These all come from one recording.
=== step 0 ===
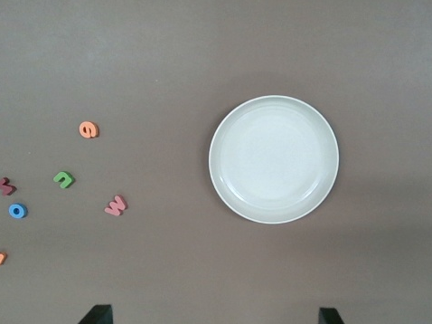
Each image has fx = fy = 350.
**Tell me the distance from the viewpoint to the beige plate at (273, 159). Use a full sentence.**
The beige plate at (273, 159) sits 55.5cm from the camera.

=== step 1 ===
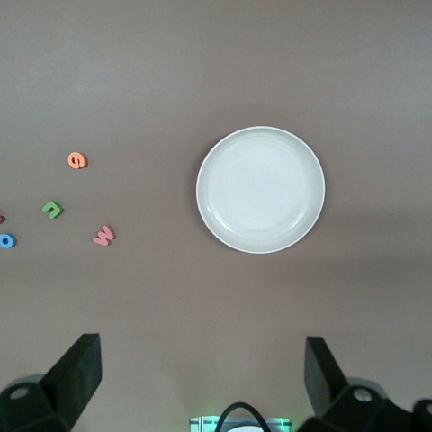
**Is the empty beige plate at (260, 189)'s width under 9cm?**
Nope.

